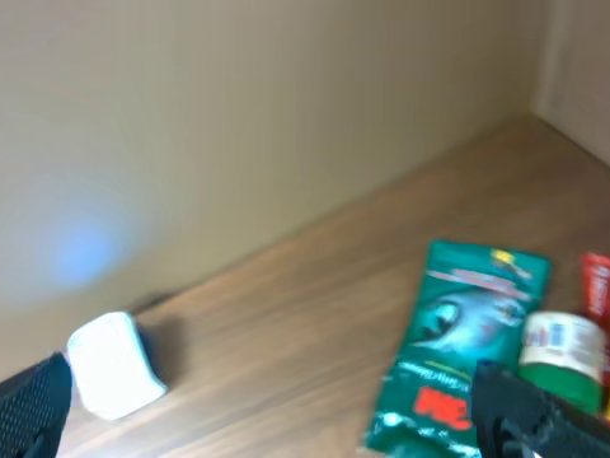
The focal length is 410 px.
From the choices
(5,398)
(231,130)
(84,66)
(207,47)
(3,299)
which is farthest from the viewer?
(3,299)

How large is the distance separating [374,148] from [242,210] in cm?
21.3

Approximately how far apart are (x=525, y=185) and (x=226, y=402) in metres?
0.520

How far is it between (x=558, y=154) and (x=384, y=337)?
376 millimetres

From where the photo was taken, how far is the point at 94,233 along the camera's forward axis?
0.514 m

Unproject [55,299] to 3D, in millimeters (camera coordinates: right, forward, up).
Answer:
(-363, 568, -103)

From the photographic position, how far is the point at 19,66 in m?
0.347

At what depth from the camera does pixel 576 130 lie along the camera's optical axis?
627mm

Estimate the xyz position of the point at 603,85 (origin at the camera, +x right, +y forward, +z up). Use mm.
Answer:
(378, 555, 183)

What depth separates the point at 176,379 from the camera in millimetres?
584

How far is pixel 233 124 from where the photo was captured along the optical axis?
48.3 centimetres

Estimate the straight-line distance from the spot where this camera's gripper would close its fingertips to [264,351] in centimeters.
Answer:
50.1

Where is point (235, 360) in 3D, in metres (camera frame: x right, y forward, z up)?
(-0.099, 0.577, -0.186)

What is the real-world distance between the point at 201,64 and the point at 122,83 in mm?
82

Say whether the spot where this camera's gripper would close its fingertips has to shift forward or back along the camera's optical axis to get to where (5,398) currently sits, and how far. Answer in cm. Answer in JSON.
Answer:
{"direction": "back", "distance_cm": 2.6}

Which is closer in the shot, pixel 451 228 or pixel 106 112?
pixel 106 112

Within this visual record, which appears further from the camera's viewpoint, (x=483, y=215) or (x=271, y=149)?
(x=483, y=215)

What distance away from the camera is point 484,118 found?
0.661 metres

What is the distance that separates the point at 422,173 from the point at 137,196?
43.7 centimetres

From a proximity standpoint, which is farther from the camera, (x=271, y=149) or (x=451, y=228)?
(x=451, y=228)

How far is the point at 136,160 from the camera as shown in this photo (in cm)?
46.3

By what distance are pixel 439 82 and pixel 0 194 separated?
21.94 inches

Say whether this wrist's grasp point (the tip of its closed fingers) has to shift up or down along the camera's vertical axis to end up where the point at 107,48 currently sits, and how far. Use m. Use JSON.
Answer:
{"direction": "up", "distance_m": 0.203}

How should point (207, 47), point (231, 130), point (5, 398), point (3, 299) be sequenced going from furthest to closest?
point (3, 299), point (231, 130), point (207, 47), point (5, 398)

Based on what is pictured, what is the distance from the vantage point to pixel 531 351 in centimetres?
45.5

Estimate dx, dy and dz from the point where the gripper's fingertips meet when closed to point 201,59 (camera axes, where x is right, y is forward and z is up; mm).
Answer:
(-98, 317, 208)

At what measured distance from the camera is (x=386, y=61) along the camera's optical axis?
20.16 inches
